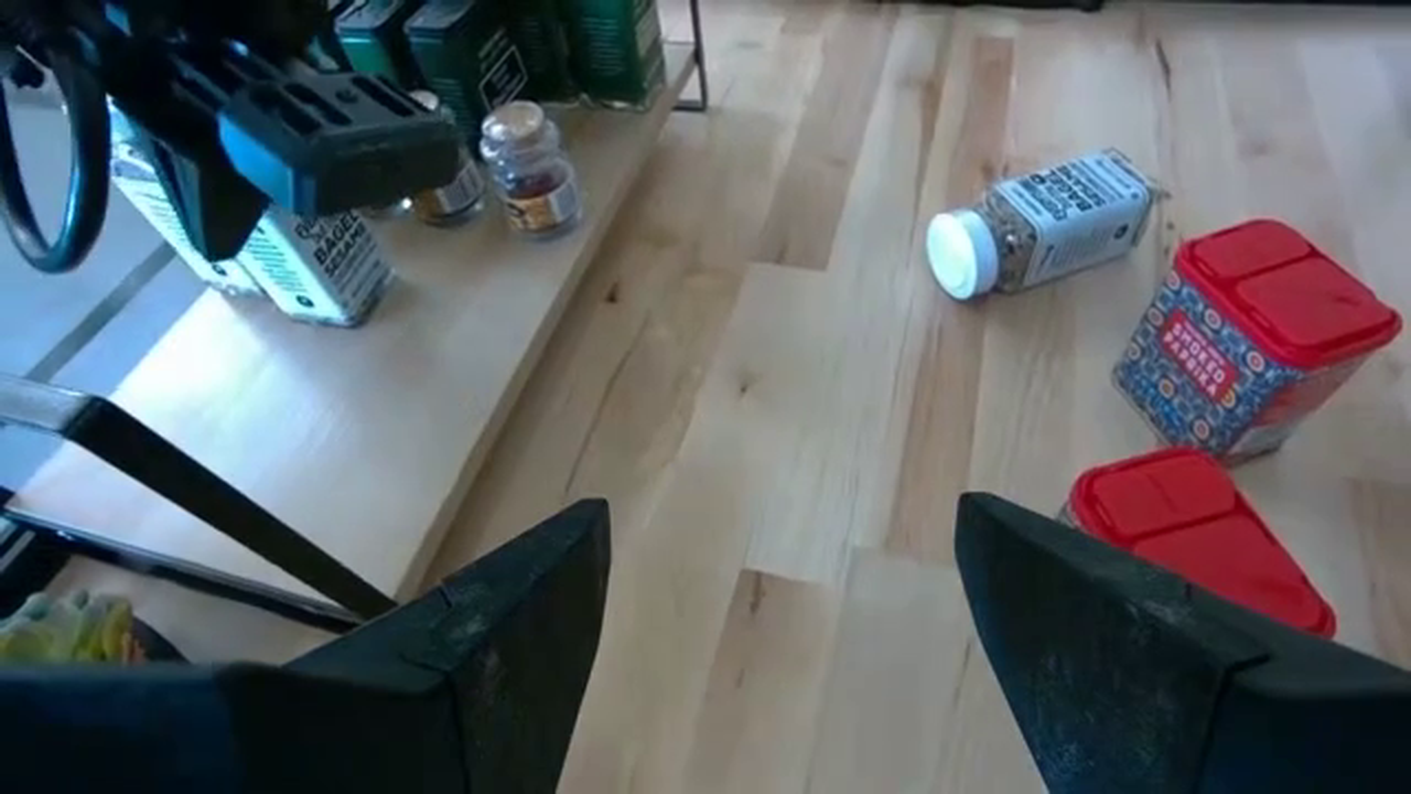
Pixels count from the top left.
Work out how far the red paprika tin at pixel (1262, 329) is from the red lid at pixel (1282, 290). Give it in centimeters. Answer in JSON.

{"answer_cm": 2.0}

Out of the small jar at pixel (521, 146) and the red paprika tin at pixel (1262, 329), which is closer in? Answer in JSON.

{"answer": "red paprika tin"}

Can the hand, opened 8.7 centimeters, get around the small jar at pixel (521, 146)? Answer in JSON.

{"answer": true}

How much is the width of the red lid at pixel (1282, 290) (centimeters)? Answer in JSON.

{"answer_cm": 6.4}

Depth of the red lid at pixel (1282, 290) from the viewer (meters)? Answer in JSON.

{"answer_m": 0.259}

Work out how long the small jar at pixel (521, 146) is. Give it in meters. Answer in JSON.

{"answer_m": 0.064}

